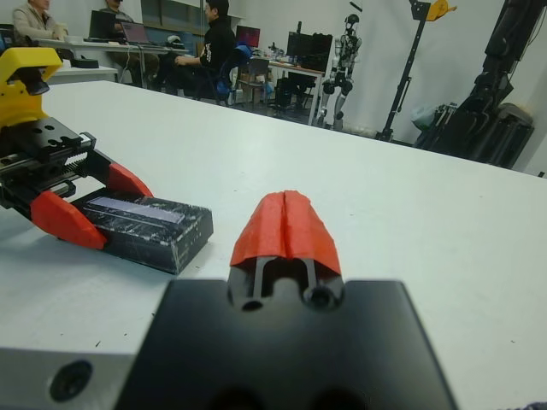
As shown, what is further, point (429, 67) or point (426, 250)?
point (429, 67)

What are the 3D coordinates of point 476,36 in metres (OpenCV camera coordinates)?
(1.835, -1.746, 2.340)

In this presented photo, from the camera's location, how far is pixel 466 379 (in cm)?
15.7

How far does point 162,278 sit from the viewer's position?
0.19 metres

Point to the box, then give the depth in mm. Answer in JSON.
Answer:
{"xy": [141, 231], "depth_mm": 188}

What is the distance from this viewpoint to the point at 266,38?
130.75 inches

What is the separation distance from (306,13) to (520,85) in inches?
93.51

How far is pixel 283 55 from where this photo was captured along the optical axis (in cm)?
328.8

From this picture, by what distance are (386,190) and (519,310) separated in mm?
212

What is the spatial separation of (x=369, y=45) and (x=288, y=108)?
1.17 m

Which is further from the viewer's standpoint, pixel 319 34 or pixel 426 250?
pixel 319 34

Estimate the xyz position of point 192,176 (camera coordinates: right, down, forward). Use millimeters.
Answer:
(-116, -59, 332)

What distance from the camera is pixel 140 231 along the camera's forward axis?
7.38 inches

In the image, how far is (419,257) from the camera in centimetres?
25.5

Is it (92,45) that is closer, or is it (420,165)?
(420,165)

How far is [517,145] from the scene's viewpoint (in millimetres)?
2016

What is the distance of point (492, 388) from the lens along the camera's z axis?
0.505ft

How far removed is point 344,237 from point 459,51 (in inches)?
126.58
